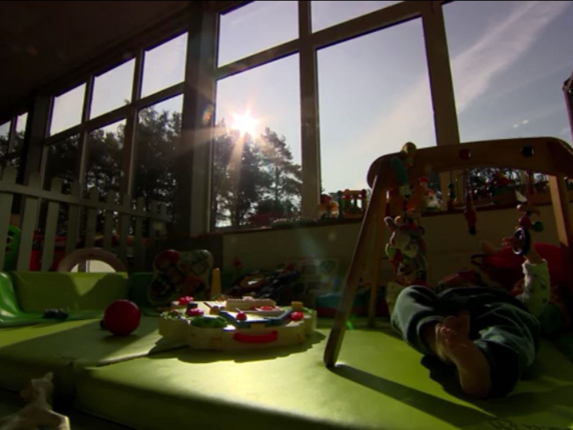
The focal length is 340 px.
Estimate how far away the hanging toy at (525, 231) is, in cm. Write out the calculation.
Edge pixels: (527, 202), (522, 256)
Physical size ≈ 10.9 cm
Size in pixels = sqrt((527 - 522)^2 + (256 - 202)^2) = 54 px
Depth = focal length * physical size / size in pixels = 340 * 10.9 / 54 = 68.6 cm
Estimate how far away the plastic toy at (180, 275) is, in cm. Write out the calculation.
Edge pixels: (150, 283), (209, 283)
Physical size ≈ 29.6 cm
Size in pixels = 209 - 150 = 59 px
Depth = focal length * physical size / size in pixels = 340 * 29.6 / 59 = 170.6 cm
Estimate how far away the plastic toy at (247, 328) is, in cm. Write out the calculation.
Edge pixels: (158, 325), (315, 325)
Physical size ≈ 37.1 cm
Size in pixels = 315 - 158 = 157 px
Depth = focal length * physical size / size in pixels = 340 * 37.1 / 157 = 80.3 cm
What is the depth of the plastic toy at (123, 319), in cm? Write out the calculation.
Edge pixels: (101, 320), (140, 320)
Physical size ≈ 10.7 cm
Size in pixels = 140 - 101 = 39 px
Depth = focal length * physical size / size in pixels = 340 * 10.7 / 39 = 93.3 cm
